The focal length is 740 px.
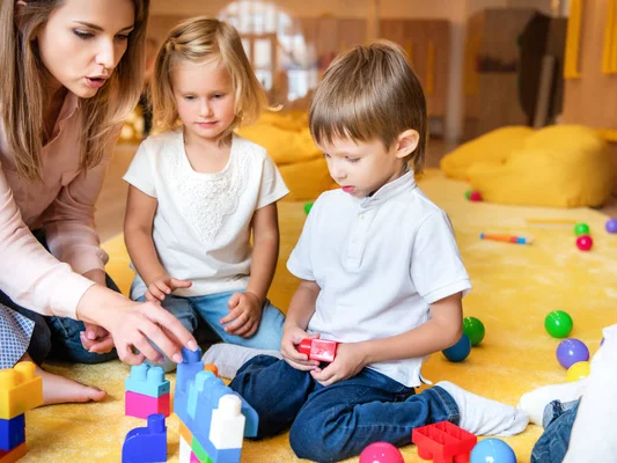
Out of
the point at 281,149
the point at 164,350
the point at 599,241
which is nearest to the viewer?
the point at 164,350

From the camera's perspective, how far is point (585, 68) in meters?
4.11

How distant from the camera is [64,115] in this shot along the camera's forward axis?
1348 mm

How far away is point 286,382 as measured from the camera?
113cm

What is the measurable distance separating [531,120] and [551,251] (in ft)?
12.7

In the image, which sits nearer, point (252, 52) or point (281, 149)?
point (281, 149)

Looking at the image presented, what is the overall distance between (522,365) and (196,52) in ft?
2.79

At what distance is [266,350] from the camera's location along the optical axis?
4.56 ft

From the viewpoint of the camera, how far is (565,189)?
326cm

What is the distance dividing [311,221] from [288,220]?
4.79 ft

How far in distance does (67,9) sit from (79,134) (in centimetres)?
31

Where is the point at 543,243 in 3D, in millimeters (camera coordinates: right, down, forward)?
(796, 41, 2498)

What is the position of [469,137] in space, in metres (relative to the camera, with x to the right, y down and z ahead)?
(1.42, -0.83, 6.50)

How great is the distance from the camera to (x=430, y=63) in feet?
22.5

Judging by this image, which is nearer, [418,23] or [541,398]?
[541,398]

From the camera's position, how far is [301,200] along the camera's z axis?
10.5 ft

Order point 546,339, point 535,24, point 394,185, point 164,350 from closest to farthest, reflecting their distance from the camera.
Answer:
point 164,350 → point 394,185 → point 546,339 → point 535,24

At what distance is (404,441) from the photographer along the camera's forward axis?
1.06 meters

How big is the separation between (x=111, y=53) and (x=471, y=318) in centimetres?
85

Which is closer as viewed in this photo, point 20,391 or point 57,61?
point 20,391

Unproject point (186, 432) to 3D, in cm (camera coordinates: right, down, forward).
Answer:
(-15, 25, 93)

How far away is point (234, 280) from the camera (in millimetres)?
1503

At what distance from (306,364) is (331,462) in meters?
0.15
